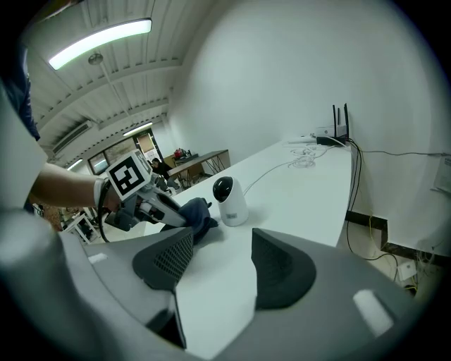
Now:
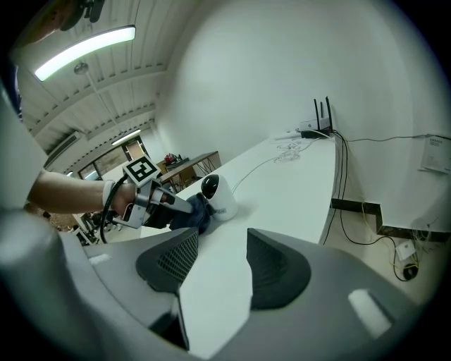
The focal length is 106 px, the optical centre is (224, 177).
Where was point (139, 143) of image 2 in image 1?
[150, 136]
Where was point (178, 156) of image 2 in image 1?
[188, 151]
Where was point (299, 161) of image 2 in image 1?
[313, 169]
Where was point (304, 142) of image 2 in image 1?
[320, 148]
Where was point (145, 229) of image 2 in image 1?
[149, 226]
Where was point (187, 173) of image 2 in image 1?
[196, 169]
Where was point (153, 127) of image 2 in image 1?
[165, 121]
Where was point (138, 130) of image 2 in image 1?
[150, 123]
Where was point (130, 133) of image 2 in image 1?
[142, 125]
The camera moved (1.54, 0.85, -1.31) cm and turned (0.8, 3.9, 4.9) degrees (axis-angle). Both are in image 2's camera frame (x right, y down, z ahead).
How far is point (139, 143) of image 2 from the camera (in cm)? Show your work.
Match in image 1: (150, 136)
Lens distortion: too large to triangulate
Estimated depth ≈ 371.4 cm
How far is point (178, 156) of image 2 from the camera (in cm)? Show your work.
Match in image 1: (188, 151)
Lens distortion: small
Corrected for the turn = (188, 151) rotated by (-0.8, -3.9, -4.9) degrees = (178, 155)
Disparity in y = 155 - 156 = -1 px, too small to triangulate
Estimated depth ≈ 313.6 cm
